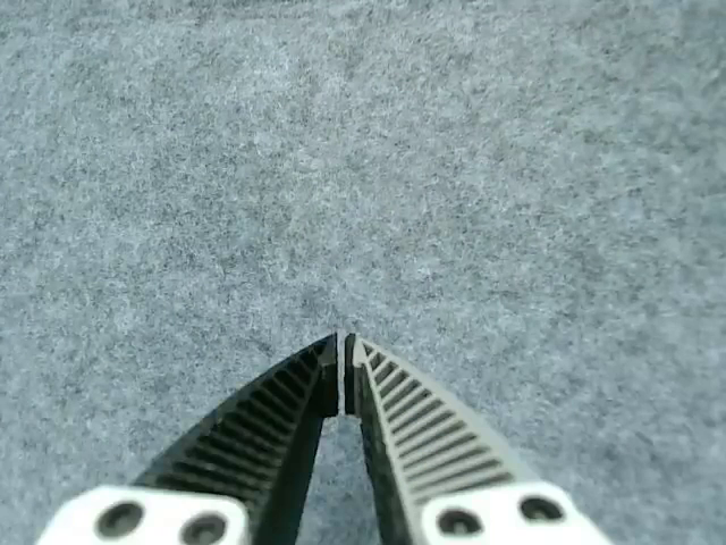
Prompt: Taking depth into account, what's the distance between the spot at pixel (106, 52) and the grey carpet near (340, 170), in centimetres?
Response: Looks like 10.7 cm.

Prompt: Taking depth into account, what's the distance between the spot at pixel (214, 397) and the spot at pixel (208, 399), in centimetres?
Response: Looks like 0.2 cm.

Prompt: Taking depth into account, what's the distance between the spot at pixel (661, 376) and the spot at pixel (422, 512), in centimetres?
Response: Looks like 8.4 cm.

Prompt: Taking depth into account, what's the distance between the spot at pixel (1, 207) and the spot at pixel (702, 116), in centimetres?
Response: Looks like 23.0 cm.

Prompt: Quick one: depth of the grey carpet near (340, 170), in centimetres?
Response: Close to 15.7 cm.

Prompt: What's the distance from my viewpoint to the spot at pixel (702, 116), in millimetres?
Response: 132 mm, roughly.

